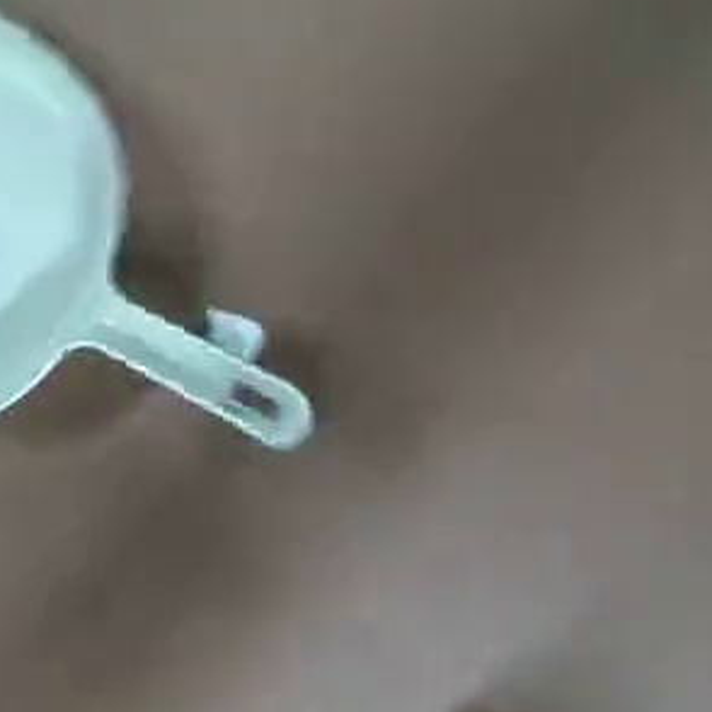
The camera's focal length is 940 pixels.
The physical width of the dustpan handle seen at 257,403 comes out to 3.1 centimeters.
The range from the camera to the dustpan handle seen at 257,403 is 47.7 centimeters.
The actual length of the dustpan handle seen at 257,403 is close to 12.1 centimeters.
